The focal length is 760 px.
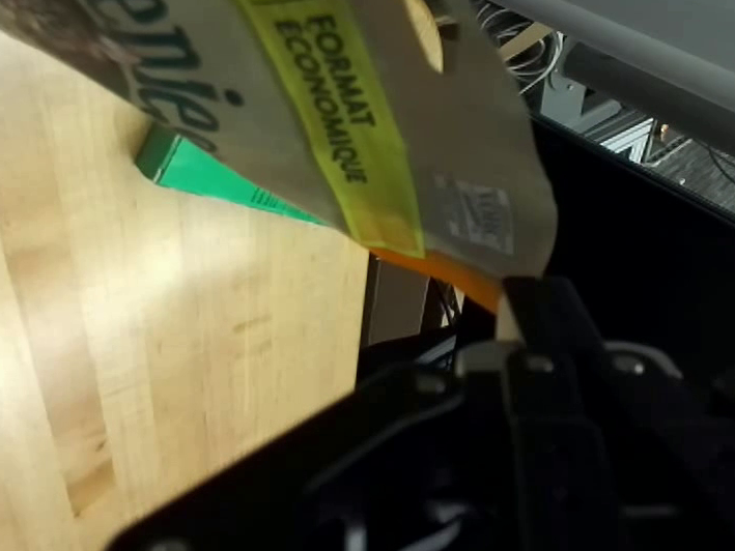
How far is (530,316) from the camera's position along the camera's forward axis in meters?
0.146

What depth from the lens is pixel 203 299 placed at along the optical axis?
1.376 ft

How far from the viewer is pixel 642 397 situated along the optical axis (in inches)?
4.57

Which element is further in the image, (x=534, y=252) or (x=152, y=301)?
(x=152, y=301)

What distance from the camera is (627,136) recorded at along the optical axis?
2465 millimetres

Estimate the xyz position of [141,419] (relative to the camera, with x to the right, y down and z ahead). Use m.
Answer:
(-0.127, 0.081, 0.439)

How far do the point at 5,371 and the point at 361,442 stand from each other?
0.301 meters

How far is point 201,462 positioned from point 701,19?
93.5 centimetres

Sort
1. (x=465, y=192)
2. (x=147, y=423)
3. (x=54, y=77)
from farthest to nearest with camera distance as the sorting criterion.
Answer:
(x=147, y=423)
(x=54, y=77)
(x=465, y=192)

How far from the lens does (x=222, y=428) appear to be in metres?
0.496

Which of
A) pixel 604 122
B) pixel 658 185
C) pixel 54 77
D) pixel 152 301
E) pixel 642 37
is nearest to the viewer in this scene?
pixel 54 77

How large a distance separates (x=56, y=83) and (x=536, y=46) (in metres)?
1.724

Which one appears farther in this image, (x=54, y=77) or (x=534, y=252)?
(x=54, y=77)

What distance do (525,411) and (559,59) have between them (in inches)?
74.66

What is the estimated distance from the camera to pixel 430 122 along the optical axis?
0.145 metres

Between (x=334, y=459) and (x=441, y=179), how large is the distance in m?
0.072

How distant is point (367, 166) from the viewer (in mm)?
159

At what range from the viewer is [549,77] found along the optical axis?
6.728 ft

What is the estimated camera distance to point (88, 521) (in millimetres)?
458

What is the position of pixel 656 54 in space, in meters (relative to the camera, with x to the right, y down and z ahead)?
(0.425, -0.325, 1.087)

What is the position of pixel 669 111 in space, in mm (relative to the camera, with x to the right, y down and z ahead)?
(678, -369, 1665)

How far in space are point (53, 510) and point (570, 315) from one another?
376 millimetres

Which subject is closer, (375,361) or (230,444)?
(230,444)
